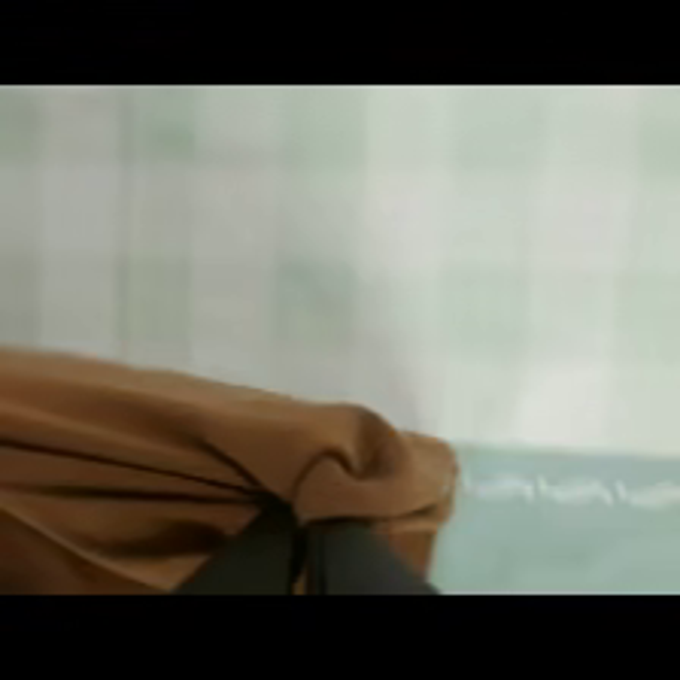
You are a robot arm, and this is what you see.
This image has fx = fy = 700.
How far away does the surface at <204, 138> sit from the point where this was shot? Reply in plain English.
The surface at <204, 138> lies at roughly 34.2 cm from the camera.
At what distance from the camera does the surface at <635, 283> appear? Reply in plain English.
The surface at <635, 283> is at a depth of 33.5 cm.
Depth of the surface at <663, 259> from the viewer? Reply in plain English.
Relative to the camera, the surface at <663, 259> sits at a depth of 33.2 cm.
